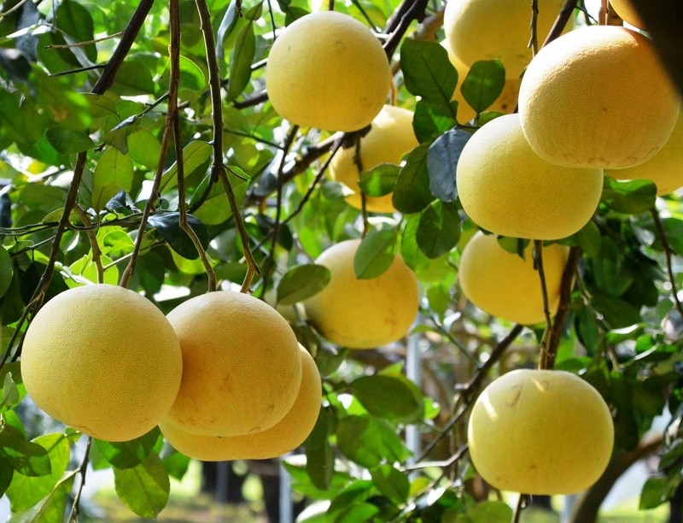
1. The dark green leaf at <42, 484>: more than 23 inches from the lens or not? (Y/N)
Y
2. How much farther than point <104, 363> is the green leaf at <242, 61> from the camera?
About 15.1 inches
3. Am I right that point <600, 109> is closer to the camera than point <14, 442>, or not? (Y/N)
Y
